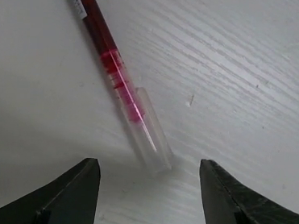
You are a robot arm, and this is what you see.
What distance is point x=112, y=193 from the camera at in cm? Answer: 16 centimeters
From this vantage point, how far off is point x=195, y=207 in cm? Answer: 17 centimeters
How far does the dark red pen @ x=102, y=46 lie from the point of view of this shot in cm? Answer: 15 centimeters
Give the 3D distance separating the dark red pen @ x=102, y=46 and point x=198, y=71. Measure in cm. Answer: 5 centimeters
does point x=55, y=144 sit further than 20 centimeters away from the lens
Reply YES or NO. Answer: NO
